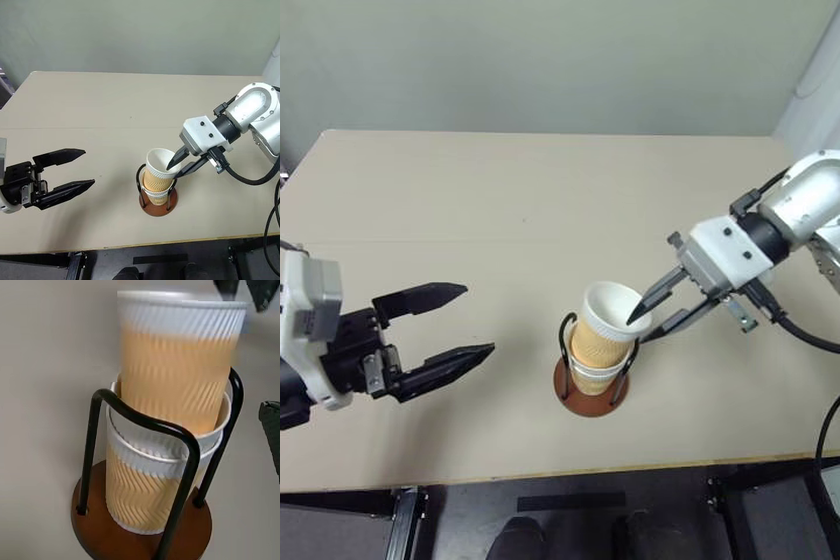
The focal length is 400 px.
Q1. Between point (x=183, y=426) and point (x=189, y=341), which is at greater depth?
A1. Point (x=183, y=426)

Q2. I'm wondering how far point (x=170, y=417) is from the paper cups seen at (x=170, y=387). (in mm)
A2. 20 millimetres

Q3. Which one is more distant from the lens: point (x=149, y=519) or the paper cups seen at (x=170, y=387)?
A3. Point (x=149, y=519)

Q4. Which sits further from the lens, point (x=159, y=553) or point (x=209, y=318)?
A4. Point (x=159, y=553)

Q5. If I drew a straight line from point (x=144, y=482) to point (x=149, y=519), how long would it be (mm)?
A5. 39 millimetres

Q6. If I'm looking through this camera, how far away is point (x=170, y=417) (mm)?
A6. 227 millimetres

Q7. depth of point (x=144, y=482)
(in mm)
A7. 251 millimetres

